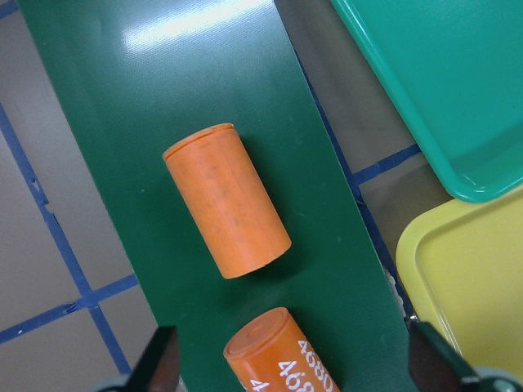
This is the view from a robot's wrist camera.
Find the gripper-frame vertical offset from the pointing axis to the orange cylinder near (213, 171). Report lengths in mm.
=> You'd move 65 mm up.
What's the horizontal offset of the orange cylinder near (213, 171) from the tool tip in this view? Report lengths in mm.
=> It comes to 40 mm left.
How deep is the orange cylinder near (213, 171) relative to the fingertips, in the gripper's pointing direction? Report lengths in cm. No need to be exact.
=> Looks like 6 cm.
